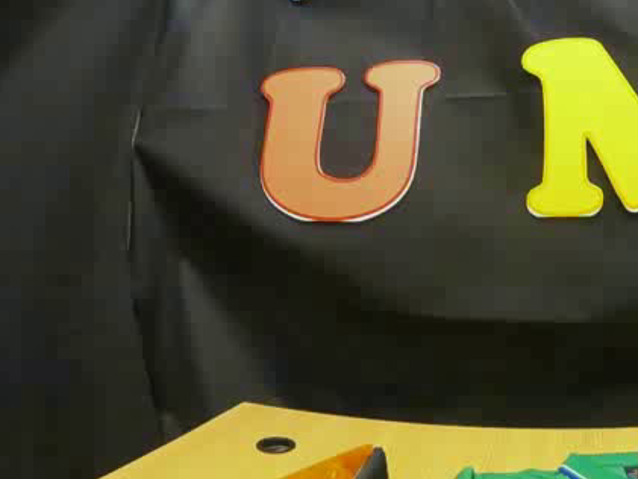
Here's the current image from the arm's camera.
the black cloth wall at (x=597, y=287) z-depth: 23.5 in
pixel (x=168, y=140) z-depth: 35.7 in
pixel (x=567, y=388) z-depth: 24.8 in
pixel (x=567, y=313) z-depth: 24.4 in
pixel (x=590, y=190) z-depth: 23.5 in
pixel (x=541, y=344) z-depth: 25.4 in
